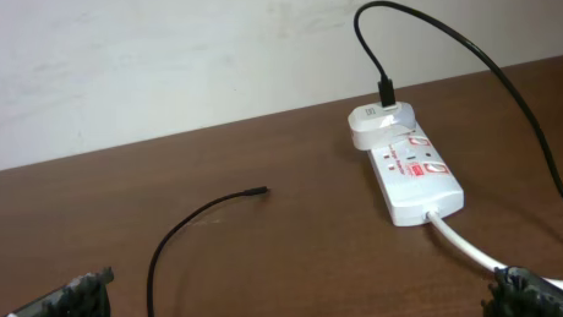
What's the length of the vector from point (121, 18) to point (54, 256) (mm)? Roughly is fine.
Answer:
322 millimeters
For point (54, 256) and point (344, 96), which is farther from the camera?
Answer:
point (344, 96)
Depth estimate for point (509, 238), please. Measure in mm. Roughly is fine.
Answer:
303 millimeters
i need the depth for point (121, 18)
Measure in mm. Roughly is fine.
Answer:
555 millimeters
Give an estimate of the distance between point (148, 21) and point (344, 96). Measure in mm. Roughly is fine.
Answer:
302 millimeters
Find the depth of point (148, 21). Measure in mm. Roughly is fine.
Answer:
556 millimeters
